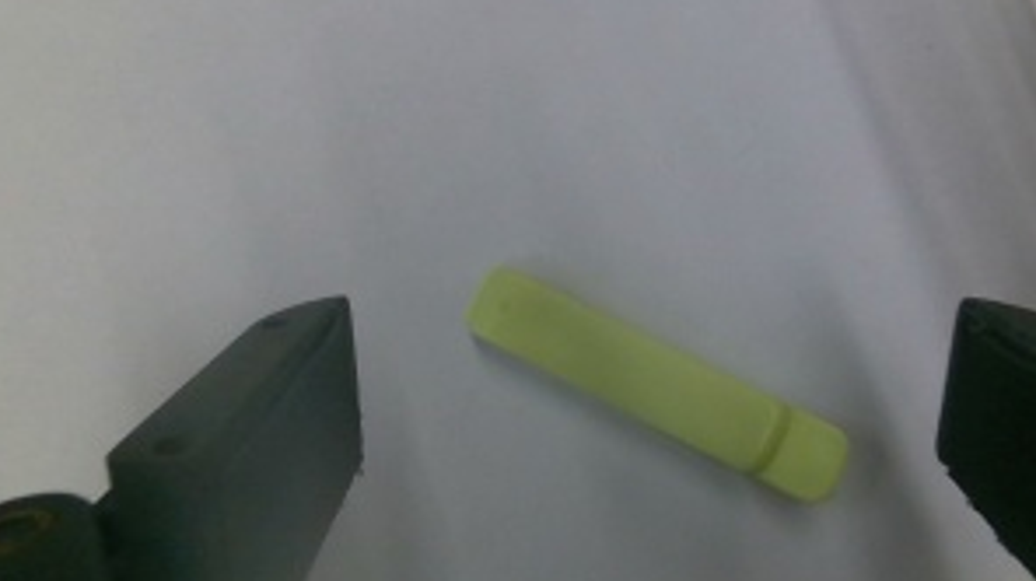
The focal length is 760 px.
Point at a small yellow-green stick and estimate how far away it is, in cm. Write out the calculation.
Pixel: (656, 386)
Edges: (478, 294), (838, 474)
Size in the image = sqrt((838 - 478)**2 + (474 - 294)**2) = 402 px
Actual size ~ 6.8 cm
Depth = focal length * actual size / size in the image = 760 * 6.8 / 402 = 12.9 cm
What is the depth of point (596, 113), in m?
0.145
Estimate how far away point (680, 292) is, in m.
0.139
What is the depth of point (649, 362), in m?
0.129
